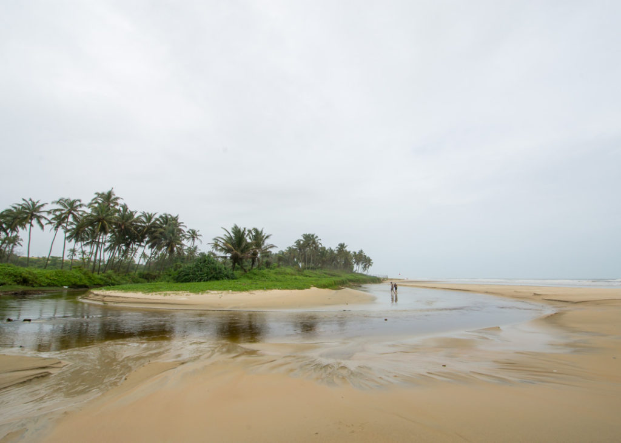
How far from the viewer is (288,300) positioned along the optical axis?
20.7m

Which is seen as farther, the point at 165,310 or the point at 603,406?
the point at 165,310

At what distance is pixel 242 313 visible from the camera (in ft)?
53.0

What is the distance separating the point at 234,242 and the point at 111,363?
29542 mm

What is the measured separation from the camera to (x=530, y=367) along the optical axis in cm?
569

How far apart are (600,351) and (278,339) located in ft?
29.0

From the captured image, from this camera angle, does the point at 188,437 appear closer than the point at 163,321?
Yes

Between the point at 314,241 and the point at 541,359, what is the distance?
73416 millimetres

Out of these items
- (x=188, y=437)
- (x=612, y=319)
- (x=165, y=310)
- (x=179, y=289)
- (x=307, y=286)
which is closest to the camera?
(x=188, y=437)

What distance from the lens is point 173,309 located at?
1741 cm

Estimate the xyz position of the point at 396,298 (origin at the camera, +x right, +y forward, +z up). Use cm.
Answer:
(839, 2684, -748)

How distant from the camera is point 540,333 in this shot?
10188 mm

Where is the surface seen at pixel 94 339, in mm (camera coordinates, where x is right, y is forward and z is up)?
(-6912, 8836, -3781)

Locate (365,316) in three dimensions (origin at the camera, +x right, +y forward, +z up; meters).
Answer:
(3.02, 15.04, -5.18)

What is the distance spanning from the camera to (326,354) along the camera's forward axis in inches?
278

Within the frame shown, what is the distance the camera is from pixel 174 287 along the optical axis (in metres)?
23.1

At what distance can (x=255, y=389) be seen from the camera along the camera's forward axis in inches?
179

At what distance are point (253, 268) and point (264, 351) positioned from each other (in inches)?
1322

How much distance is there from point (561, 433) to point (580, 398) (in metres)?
1.63

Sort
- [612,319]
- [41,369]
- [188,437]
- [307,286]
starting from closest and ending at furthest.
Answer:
[188,437]
[41,369]
[612,319]
[307,286]

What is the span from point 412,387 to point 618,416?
8.09 feet

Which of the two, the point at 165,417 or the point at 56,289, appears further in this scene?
the point at 56,289

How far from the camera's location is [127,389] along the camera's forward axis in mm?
4523
